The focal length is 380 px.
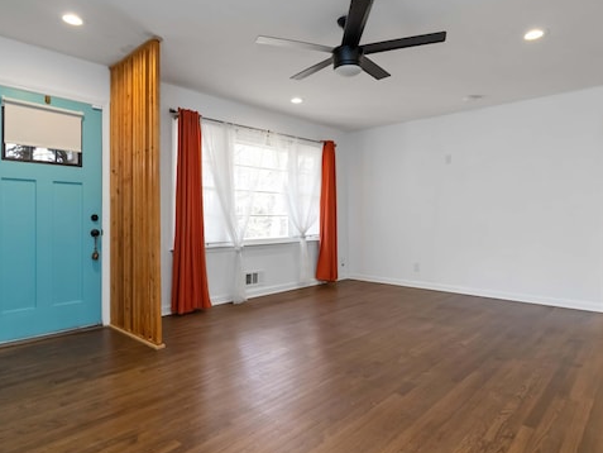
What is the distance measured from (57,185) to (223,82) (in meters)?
2.08

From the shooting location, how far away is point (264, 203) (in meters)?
5.60

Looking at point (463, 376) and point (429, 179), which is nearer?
point (463, 376)

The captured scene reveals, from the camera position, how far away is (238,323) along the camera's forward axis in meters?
4.12

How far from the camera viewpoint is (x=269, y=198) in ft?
18.6

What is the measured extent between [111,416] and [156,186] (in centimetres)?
189

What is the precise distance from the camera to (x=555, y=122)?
4887 millimetres

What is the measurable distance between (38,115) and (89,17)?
1131 millimetres

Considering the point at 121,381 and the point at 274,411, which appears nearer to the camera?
the point at 274,411

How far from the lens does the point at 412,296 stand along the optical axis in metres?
5.46

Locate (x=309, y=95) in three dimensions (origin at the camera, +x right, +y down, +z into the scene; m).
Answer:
(0.10, -1.66, 4.85)

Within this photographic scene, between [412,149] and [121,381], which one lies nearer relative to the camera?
[121,381]

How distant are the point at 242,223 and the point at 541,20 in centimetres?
383

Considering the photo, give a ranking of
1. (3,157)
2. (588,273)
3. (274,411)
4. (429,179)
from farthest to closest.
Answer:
(429,179) > (588,273) > (3,157) > (274,411)

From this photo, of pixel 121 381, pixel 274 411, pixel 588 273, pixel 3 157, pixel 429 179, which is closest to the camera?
pixel 274 411

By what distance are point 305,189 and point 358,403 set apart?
14.0 feet

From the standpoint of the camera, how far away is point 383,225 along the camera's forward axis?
21.7 ft

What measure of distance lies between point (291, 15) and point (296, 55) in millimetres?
620

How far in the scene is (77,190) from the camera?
12.4 feet

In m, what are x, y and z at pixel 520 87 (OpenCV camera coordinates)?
(2.64, -1.67, 4.61)

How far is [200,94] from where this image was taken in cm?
481

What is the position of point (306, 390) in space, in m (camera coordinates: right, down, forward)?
(0.03, 1.09, 2.51)

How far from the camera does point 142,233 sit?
3490mm
